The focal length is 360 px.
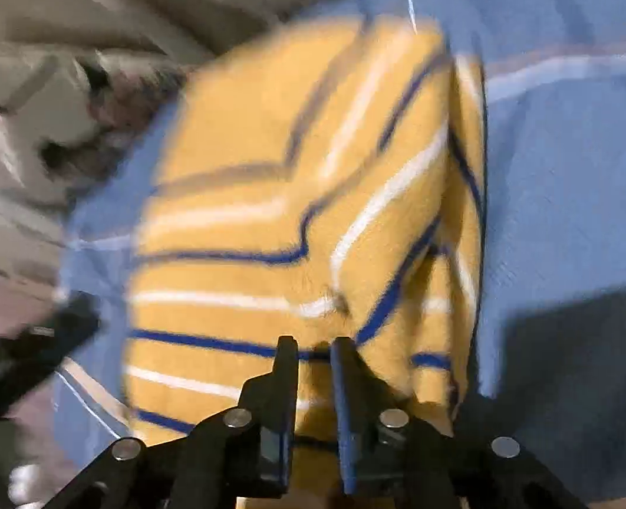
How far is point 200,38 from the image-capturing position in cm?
35.8

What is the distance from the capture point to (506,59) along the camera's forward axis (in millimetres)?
144

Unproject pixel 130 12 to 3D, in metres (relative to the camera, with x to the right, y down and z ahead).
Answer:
(-0.200, -0.264, 0.294)

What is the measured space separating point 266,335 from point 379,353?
5.3cm

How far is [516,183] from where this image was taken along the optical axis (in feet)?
0.442

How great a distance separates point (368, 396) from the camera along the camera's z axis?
89 millimetres

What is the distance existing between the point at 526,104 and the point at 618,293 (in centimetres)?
9.3

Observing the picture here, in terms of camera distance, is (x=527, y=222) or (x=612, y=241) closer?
(x=612, y=241)

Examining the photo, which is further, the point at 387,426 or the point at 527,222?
the point at 527,222

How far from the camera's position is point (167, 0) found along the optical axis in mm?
287

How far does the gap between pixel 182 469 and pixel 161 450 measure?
1.2cm

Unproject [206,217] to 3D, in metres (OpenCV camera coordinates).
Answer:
(-0.057, -0.019, 0.187)

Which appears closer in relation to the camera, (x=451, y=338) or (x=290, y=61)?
(x=451, y=338)

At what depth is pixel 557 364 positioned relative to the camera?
4.31 inches

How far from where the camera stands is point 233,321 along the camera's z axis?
160mm

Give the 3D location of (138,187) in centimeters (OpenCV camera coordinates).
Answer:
(-20.9, -8.0, 39.5)

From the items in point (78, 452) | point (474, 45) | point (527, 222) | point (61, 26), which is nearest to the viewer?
point (527, 222)

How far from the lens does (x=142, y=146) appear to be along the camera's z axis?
42.6 centimetres

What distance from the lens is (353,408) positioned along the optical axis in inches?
3.35

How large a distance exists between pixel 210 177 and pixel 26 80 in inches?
11.82

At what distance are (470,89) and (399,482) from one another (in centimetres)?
15.5

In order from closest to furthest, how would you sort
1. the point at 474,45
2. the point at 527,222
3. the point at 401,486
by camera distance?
the point at 401,486 → the point at 527,222 → the point at 474,45

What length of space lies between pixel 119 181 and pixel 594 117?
1.711ft
